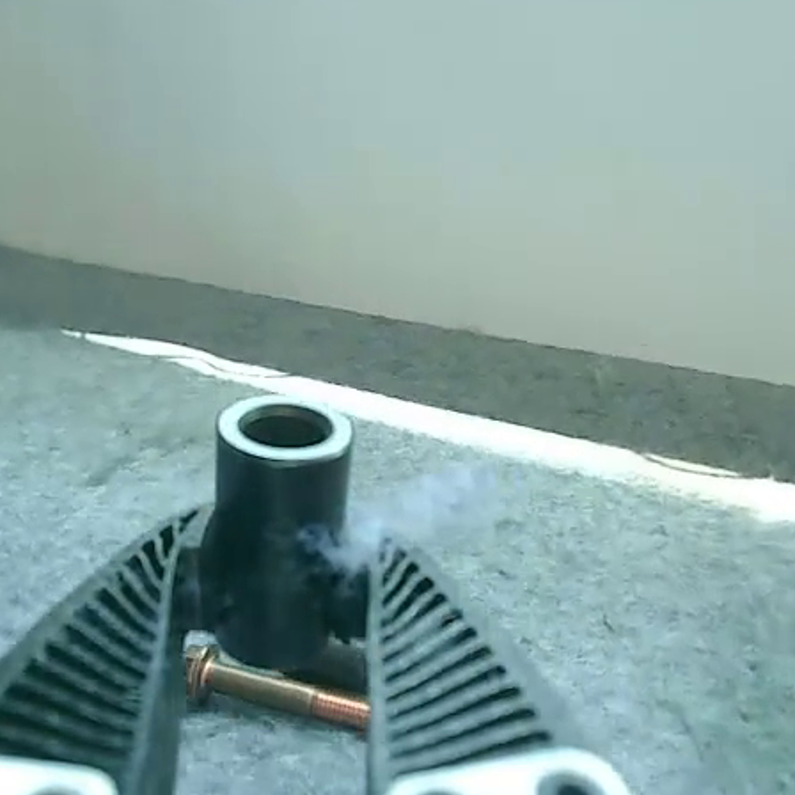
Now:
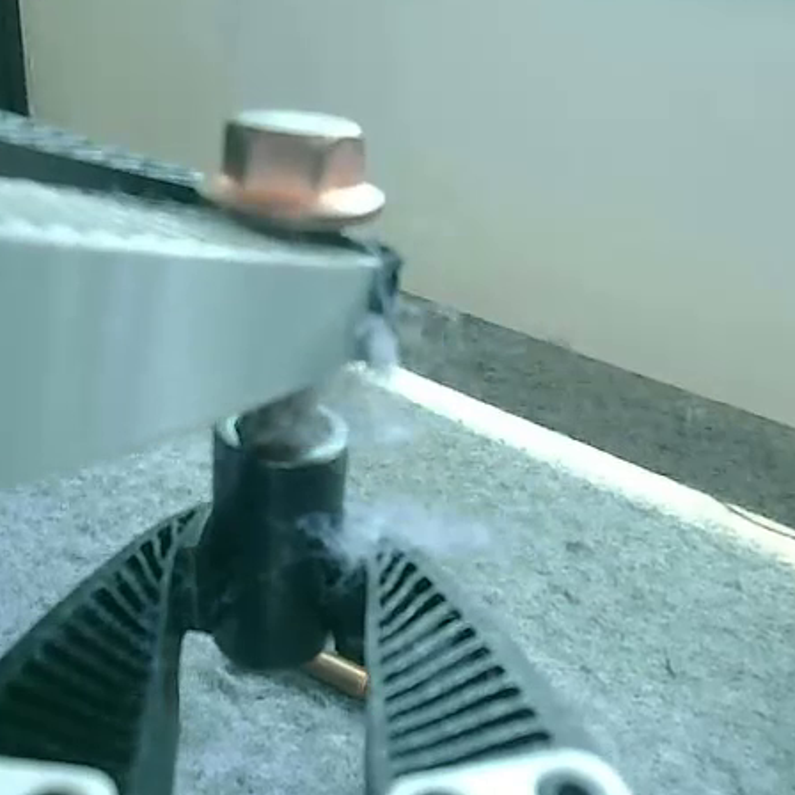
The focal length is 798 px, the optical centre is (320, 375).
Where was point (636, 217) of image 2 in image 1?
[515, 196]
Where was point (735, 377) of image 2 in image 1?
[637, 331]
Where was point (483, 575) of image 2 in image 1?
hidden
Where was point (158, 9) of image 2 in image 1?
[26, 73]
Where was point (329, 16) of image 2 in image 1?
[191, 53]
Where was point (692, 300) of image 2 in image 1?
[583, 266]
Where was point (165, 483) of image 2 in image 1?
[95, 539]
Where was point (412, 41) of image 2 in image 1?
[274, 64]
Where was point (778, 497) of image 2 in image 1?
[693, 439]
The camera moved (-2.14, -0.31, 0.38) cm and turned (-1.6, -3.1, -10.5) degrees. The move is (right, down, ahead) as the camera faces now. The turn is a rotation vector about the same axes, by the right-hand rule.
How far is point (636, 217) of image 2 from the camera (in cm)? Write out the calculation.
In image 1: (515, 196)
Lens distortion: small
Corrected for the turn = (515, 196) rotated by (1.6, 3.1, 10.5) degrees = (595, 213)
Disparity in x = 595 − 636 = -41 px
Pixels from centre = 595 − 320 = 275 px
Depth = (focal length × move right − pixels from centre × move ahead) ÷ disparity = (798 × (-2.14) − 275 × 0.38) ÷ (-41) = (-1707.72 − 104.5) ÷ (-41) = -1812.22 ÷ (-41) = 44.2 cm
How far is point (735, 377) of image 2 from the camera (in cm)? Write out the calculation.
In image 1: (637, 331)
Lens distortion: small
Corrected for the turn = (637, 331) rotated by (1.6, 3.1, 10.5) degrees = (693, 371)
Disparity in x = 693 − 735 = -42 px
Pixels from centre = 693 − 320 = 373 px
Depth = (focal length × move right − pixels from centre × move ahead) ÷ disparity = (798 × (-2.14) − 373 × 0.38) ÷ (-42) = (-1707.72 − 141.74) ÷ (-42) = -1849.46 ÷ (-42) = 44.0 cm
